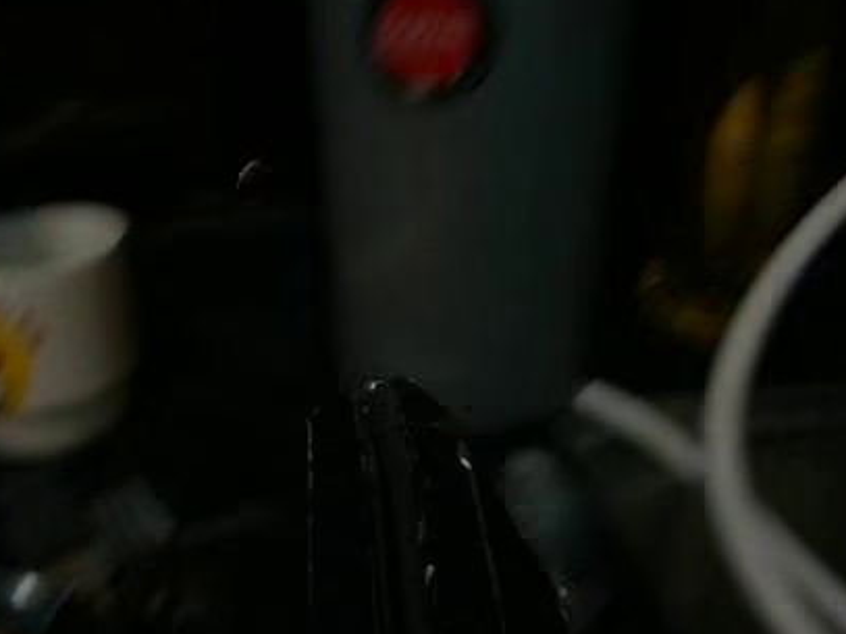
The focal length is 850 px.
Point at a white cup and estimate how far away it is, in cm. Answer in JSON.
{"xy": [25, 289], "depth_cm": 30.4}
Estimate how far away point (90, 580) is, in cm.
26.6
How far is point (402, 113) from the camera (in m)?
0.28
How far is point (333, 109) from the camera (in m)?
0.30
